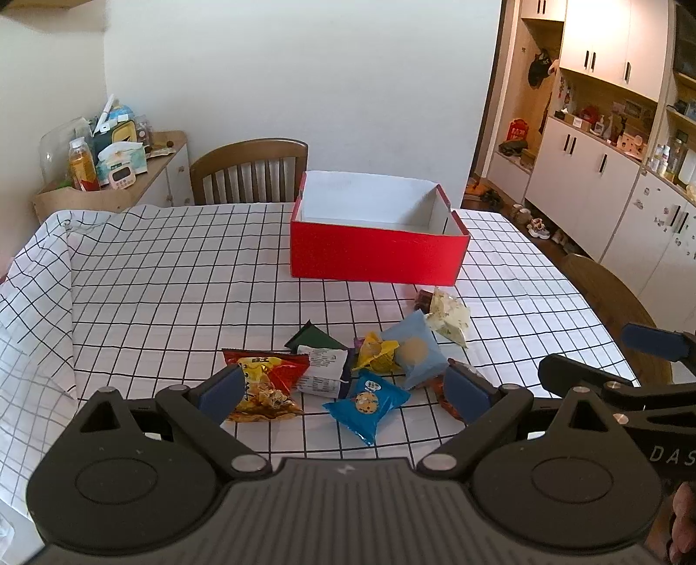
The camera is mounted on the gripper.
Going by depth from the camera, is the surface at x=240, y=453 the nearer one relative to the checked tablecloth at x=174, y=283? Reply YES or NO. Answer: YES
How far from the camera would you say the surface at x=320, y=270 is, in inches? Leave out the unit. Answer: 20.5
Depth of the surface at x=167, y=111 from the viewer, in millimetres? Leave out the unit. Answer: 1008
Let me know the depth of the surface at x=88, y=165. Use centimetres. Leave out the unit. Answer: 58.8
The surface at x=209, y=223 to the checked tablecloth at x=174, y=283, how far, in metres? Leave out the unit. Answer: 0.198
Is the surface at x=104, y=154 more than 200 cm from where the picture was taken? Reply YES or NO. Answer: NO
